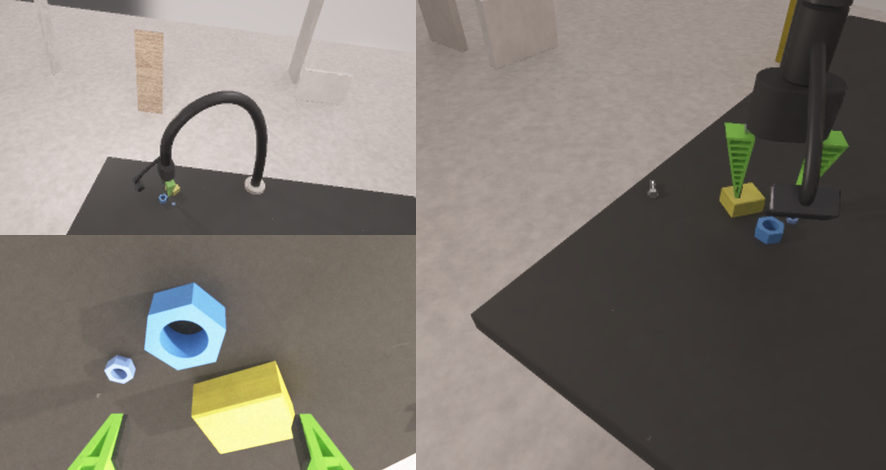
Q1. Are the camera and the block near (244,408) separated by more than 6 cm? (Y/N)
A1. Y

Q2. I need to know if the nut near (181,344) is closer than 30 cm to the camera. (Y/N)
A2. Y

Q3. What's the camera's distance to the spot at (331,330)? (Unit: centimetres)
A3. 14.6 cm

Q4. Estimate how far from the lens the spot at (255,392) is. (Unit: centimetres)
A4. 14.9 cm

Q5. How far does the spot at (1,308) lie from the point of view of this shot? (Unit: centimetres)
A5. 14.1 cm

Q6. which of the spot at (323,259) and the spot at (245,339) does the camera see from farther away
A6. the spot at (245,339)

